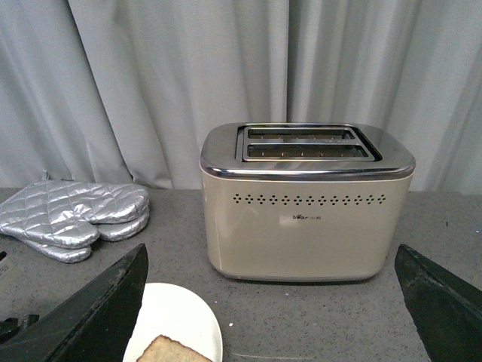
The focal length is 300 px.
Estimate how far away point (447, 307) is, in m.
0.08
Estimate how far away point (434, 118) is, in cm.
54.8
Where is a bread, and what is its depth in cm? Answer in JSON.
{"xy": [163, 350], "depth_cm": 31.8}
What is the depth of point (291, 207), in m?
0.33
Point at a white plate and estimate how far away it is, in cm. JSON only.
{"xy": [173, 312], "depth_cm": 36.4}
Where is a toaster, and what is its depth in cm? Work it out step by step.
Pixel: (305, 197)
Endpoints: (203, 202), (403, 202)
Span in the image = 403 - 203 = 200 px
True span ~ 23.0 cm
Distance from the camera = focal length * true span / span in the image = 300 * 23.0 / 200 = 34.5 cm
